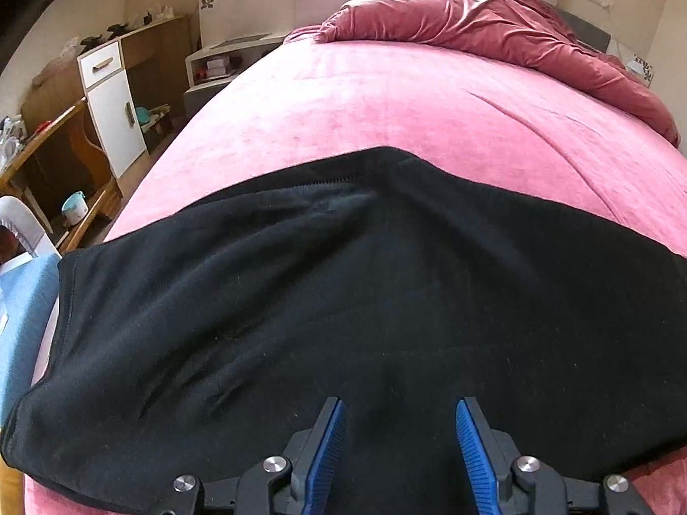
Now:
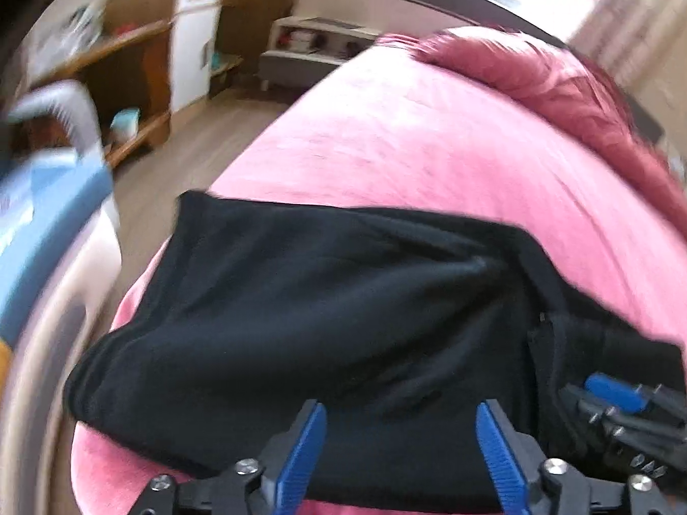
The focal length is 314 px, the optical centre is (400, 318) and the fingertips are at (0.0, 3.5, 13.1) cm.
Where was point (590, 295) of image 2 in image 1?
[518, 197]
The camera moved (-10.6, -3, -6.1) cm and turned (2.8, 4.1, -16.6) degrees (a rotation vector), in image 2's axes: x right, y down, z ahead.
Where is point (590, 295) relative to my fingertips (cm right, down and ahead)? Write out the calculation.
Match in image 1: (518, 197)
Lens distortion: too large to triangulate
Depth ≈ 28.2 cm
Right of the camera ≈ 19.7 cm
Down from the camera ≈ -2.4 cm
From the fingertips = (right, down, depth) − fingertips = (19.7, -2.4, 28.2) − (0.0, 3.5, 13.1) = (19.7, -5.9, 15.1) cm
Between the fingers? no
